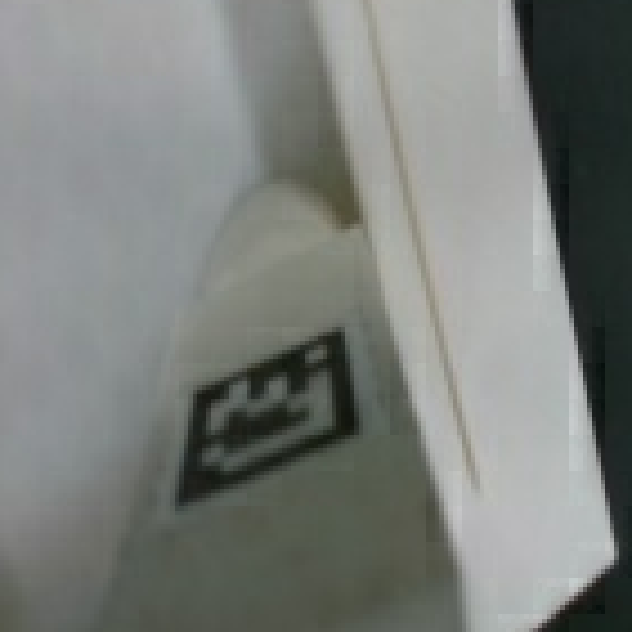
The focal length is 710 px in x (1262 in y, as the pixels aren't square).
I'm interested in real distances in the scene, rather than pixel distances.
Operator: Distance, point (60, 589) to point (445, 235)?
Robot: 3.8 inches.
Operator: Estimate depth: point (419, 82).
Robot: 4.7 inches.
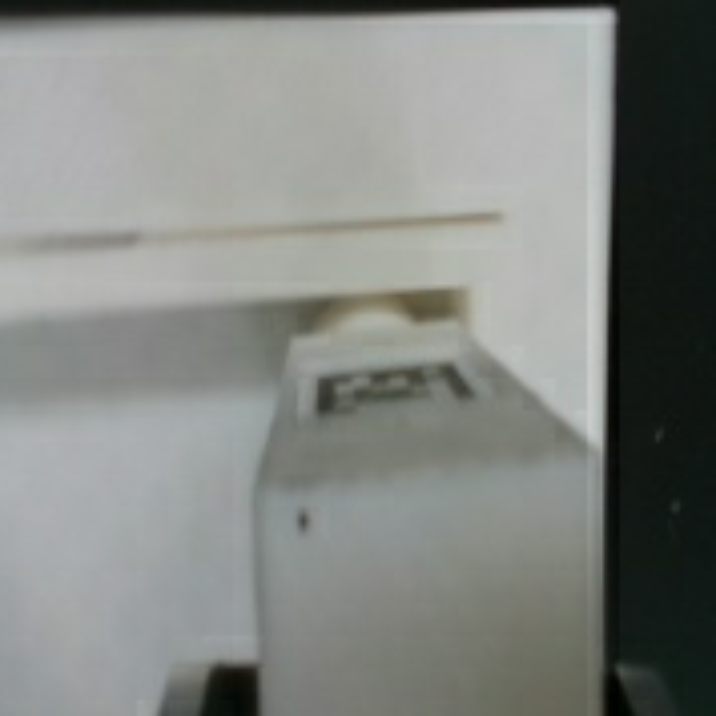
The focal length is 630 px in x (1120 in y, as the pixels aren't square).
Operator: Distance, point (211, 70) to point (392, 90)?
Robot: 1.3 inches.
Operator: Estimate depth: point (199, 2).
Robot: 5.6 inches.
